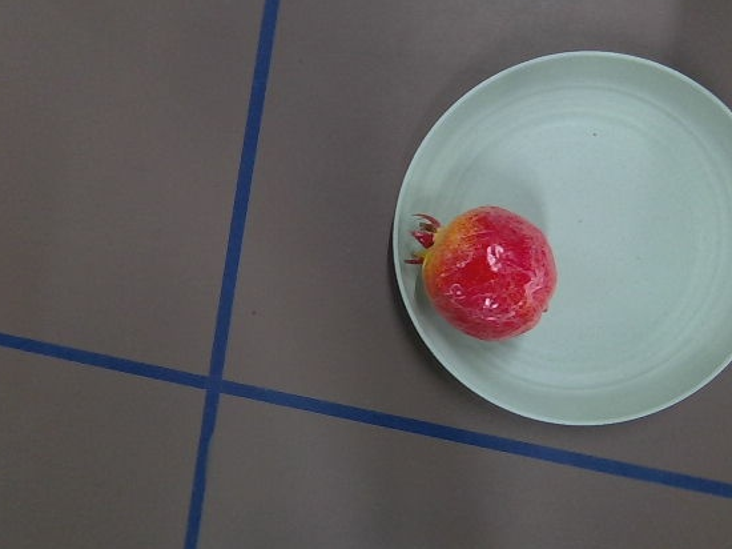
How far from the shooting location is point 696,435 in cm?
41.1

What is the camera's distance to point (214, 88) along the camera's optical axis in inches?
16.50

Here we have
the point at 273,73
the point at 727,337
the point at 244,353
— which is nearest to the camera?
the point at 727,337

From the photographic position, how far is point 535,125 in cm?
39.1

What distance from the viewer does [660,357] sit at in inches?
15.47

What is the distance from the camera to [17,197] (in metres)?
0.45

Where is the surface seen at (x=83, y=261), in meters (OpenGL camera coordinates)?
(-0.204, 0.009, -0.445)

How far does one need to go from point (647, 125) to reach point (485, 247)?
142 mm

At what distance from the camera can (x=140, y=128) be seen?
0.43 metres

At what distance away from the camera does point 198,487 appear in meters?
0.46

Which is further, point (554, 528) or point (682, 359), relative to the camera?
point (554, 528)

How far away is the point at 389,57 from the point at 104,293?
0.858ft

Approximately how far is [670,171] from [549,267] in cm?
11.4

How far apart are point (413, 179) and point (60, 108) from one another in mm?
256

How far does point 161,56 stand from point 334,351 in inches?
9.28

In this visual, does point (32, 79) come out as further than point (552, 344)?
Yes

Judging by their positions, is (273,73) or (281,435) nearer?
(273,73)

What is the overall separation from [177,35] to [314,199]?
5.74 inches

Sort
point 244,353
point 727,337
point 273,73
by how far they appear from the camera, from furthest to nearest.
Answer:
point 244,353 > point 273,73 > point 727,337

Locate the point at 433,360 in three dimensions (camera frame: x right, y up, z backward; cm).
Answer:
(4.7, -5.9, -42.6)

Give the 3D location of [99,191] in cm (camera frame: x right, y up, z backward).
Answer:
(-19.0, 5.9, -43.7)

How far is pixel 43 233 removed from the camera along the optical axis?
44.6 cm

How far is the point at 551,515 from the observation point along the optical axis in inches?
16.88
